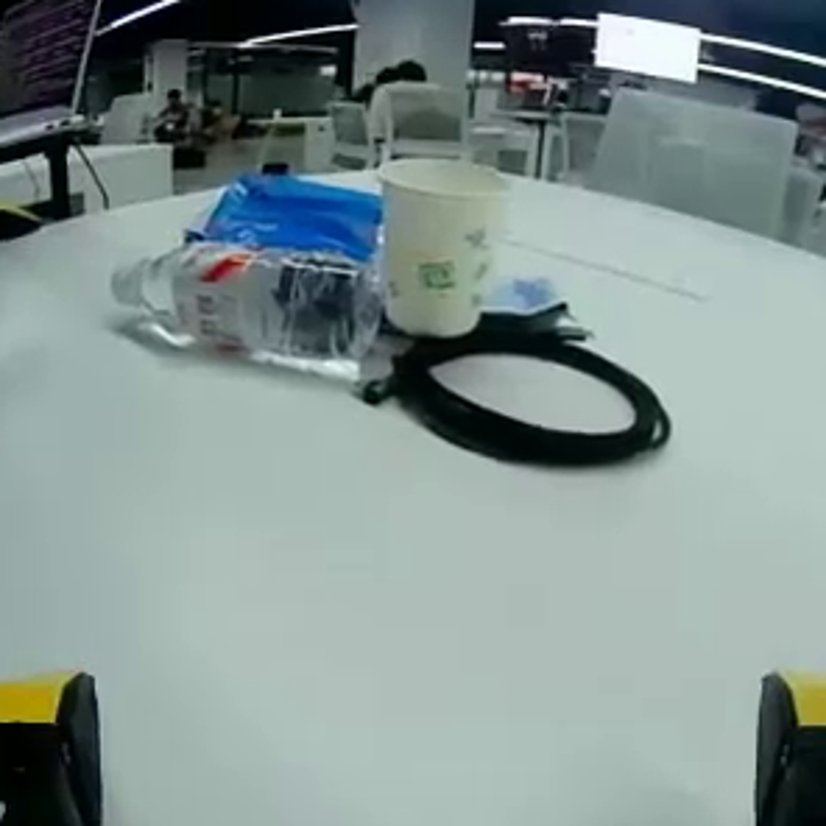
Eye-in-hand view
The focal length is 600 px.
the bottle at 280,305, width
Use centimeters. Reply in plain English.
Edge to edge, the bottle at 280,305 spans 5.5 cm.

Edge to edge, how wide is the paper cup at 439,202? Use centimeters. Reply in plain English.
The paper cup at 439,202 is approximately 5.7 cm in width.

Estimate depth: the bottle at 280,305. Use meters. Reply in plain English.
From the lens, the bottle at 280,305 is about 0.300 m away.

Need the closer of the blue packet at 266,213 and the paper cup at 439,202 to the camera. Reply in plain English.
The blue packet at 266,213 and the paper cup at 439,202 differ in depth, and the closer of them is the paper cup.

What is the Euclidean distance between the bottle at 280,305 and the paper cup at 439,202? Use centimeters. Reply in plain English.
The vector from the bottle at 280,305 to the paper cup at 439,202 has a length of 9.7 cm.

